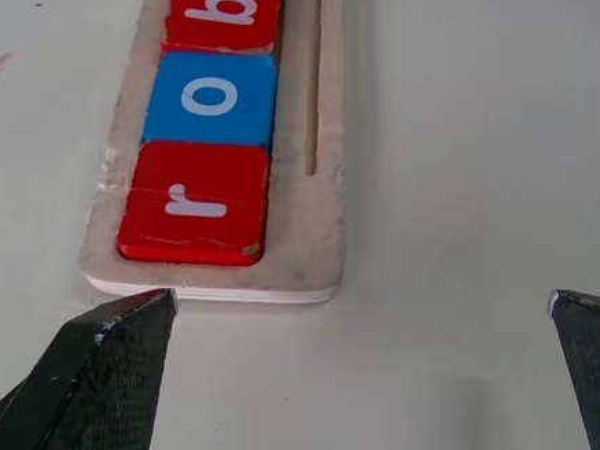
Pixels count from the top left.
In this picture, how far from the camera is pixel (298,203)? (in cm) About 12.9 cm.
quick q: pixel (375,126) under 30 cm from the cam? Yes.
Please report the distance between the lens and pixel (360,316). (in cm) About 12.4 cm.
